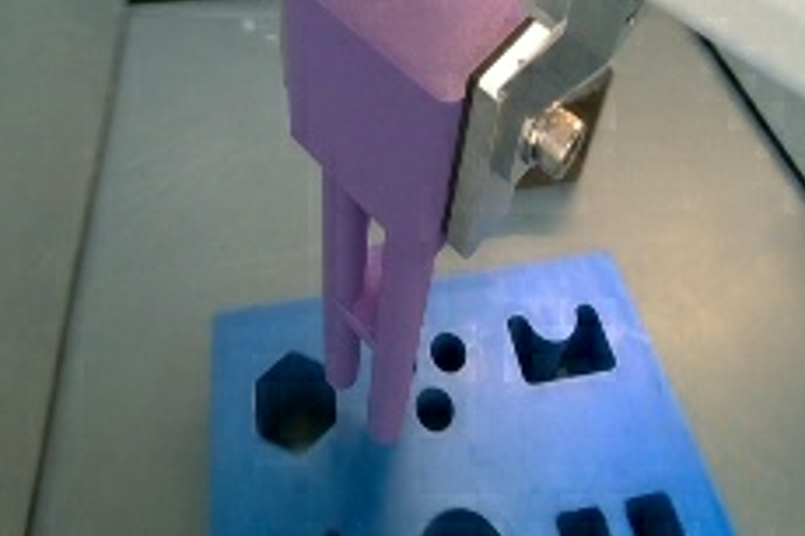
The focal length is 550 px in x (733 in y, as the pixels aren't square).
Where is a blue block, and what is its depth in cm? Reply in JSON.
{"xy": [547, 457], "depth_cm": 25.4}
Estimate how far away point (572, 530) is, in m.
0.249
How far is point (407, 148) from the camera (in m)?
0.139
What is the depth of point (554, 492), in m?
0.246
